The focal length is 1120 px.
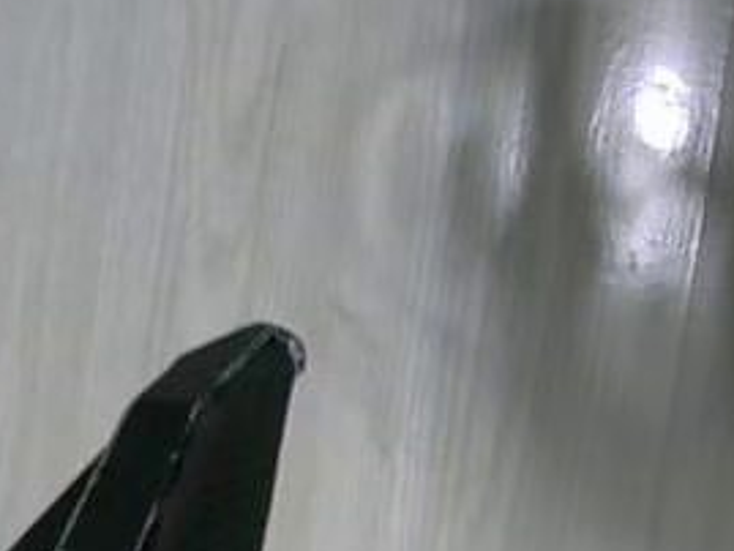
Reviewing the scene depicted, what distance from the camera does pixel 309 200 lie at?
50.2 centimetres

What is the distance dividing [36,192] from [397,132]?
0.163 metres

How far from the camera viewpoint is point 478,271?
495mm

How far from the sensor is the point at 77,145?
515 mm

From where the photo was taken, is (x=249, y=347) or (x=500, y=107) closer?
(x=249, y=347)

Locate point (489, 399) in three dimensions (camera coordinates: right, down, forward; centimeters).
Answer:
(5.5, 5.5, 50.3)

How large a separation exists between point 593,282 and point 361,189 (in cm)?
11.0

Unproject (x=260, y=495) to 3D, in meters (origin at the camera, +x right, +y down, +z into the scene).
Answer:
(-0.009, 0.020, 0.108)

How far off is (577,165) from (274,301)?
147mm

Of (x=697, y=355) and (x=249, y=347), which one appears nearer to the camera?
(x=249, y=347)

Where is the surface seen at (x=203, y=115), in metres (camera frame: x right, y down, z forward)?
(-0.071, -0.071, 0.503)

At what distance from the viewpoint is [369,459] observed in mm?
517

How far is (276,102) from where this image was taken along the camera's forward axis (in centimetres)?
49.7

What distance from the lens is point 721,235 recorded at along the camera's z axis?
0.468 metres

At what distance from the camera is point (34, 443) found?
1.763 ft

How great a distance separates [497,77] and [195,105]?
0.134 meters

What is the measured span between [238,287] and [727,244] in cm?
21.6

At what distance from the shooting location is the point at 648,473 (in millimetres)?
491

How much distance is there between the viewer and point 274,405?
0.364ft

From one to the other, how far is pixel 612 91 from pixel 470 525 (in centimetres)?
20.4

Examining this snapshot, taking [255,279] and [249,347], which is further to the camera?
[255,279]
